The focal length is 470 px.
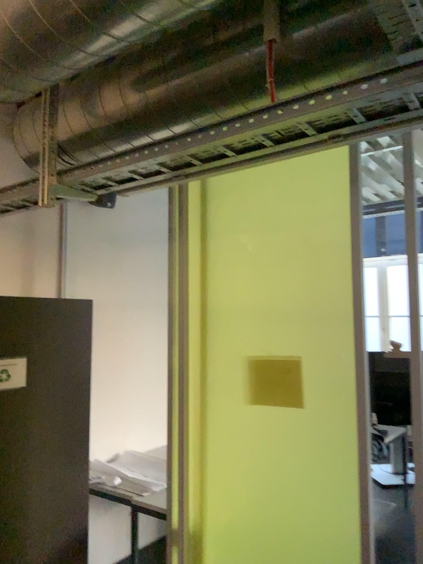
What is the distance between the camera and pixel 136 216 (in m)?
3.73

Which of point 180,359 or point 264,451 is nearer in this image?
point 264,451

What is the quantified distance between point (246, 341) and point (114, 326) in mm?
1676

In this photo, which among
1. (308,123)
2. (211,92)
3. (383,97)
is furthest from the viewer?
(211,92)

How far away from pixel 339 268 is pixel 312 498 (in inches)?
38.6

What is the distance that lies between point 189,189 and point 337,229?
33.3 inches

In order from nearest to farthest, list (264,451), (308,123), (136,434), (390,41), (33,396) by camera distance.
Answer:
(390,41), (308,123), (264,451), (33,396), (136,434)

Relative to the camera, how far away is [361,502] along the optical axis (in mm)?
1893

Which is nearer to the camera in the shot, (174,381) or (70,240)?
(174,381)

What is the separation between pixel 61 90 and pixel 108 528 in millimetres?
3074

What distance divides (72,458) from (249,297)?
130 centimetres

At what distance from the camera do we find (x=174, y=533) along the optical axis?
2395 mm

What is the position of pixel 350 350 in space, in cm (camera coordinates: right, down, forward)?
(57, 31, 192)

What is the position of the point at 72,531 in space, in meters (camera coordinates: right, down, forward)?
(-0.73, 1.35, 2.48)

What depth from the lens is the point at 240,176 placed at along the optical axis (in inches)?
91.4

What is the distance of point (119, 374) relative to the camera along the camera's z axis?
3627 millimetres

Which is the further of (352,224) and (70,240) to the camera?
(70,240)

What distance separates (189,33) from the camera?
1683mm

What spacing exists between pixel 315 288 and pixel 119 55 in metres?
1.28

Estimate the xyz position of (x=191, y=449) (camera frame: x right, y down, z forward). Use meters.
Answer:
(-0.10, 0.88, 2.38)

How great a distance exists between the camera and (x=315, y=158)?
2.10 meters

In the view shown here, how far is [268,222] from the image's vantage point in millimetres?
2221

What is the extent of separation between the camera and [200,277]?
243 centimetres
